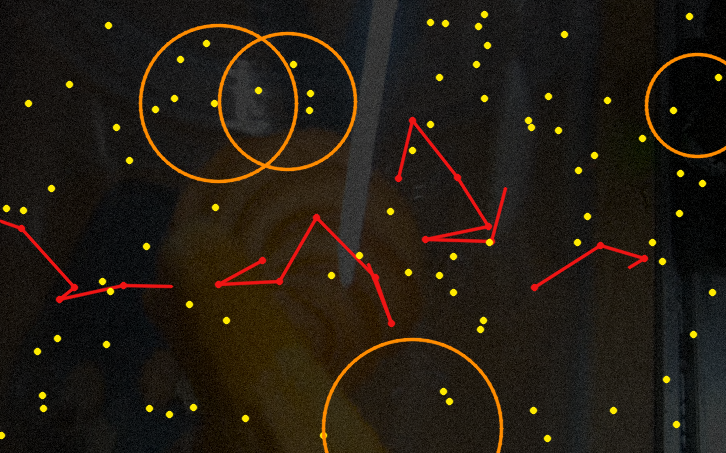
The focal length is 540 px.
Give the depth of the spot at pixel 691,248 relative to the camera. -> 431 mm
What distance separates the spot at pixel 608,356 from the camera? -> 404 mm
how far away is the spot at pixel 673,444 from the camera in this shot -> 373 mm
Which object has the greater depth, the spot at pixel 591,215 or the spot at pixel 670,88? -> the spot at pixel 670,88
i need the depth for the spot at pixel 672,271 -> 434 mm
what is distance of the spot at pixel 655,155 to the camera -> 490 mm
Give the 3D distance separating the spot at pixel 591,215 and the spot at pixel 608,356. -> 99 mm
